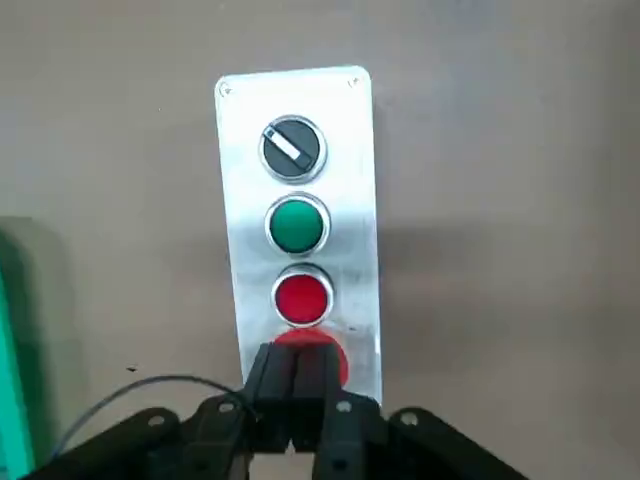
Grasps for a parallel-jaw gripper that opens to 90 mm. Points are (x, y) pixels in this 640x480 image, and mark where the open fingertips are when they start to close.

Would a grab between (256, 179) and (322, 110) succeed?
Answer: Yes

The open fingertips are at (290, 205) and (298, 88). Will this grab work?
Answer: No

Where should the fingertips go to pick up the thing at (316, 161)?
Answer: [[223, 146], [364, 150]]

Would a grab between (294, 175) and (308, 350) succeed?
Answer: No

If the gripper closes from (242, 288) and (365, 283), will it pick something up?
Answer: Yes

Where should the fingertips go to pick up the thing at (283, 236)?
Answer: [[241, 299], [360, 263]]

